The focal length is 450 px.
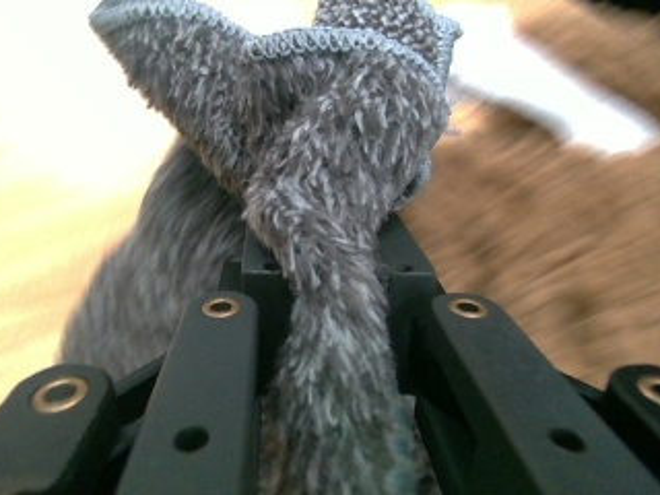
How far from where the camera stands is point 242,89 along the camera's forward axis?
0.11 meters

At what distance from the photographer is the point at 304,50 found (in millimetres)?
100

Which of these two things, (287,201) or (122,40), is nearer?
(287,201)

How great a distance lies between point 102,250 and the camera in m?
0.22

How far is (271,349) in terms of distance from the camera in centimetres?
8.6

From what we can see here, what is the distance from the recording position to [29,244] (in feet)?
0.69

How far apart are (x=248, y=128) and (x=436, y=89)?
0.151 feet

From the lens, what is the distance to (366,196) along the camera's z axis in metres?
0.10

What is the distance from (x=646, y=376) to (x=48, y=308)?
21.8 centimetres

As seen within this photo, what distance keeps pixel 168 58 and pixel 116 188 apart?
14.7cm

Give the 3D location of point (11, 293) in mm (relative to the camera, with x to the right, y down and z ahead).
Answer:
(-149, 22, 195)

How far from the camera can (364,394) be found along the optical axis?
0.242 ft

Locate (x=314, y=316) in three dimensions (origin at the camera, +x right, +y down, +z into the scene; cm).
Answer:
(-0.3, 1.2, 8.0)

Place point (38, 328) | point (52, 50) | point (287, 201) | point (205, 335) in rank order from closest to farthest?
point (205, 335), point (287, 201), point (38, 328), point (52, 50)

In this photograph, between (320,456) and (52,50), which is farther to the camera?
(52,50)

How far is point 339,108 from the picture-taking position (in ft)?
0.31

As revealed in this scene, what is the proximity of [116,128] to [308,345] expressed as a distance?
244mm
